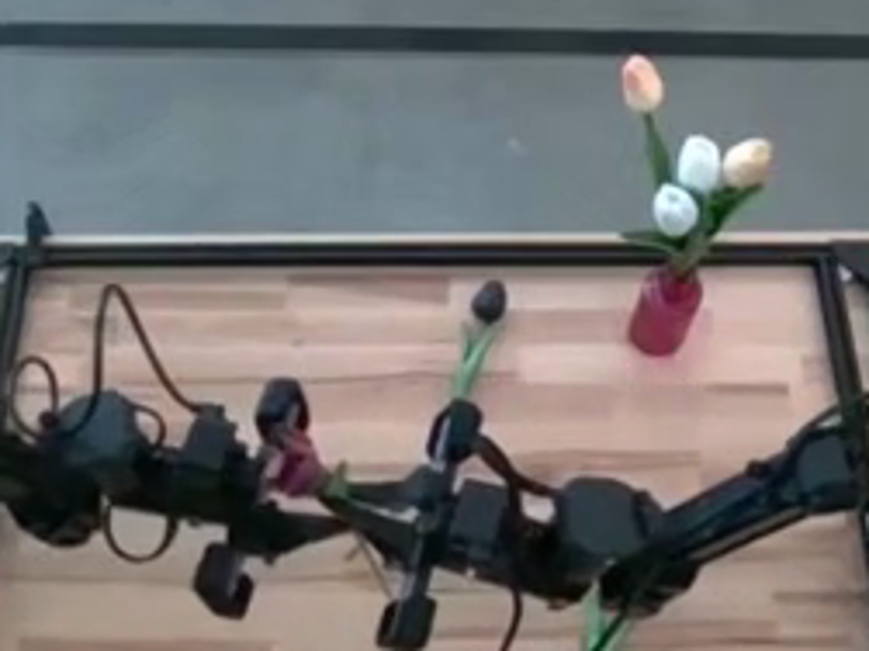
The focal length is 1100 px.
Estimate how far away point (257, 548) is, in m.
0.83
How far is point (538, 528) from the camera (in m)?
0.82
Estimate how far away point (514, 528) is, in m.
0.81
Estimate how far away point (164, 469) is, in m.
0.86
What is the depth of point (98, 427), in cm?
80.1
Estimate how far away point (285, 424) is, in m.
0.89
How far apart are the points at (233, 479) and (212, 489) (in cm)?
3.4
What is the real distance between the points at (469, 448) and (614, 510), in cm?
11.8
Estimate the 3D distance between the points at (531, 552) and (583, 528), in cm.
7.4
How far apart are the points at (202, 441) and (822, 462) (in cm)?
42.5
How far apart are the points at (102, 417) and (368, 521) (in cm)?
20.8
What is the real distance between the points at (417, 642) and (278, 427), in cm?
21.9
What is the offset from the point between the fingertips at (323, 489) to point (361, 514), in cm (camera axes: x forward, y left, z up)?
-0.7, -2.8, -1.7
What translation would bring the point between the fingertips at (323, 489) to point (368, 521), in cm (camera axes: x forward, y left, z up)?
-0.9, -3.3, -2.2
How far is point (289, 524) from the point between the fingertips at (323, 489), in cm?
4.6
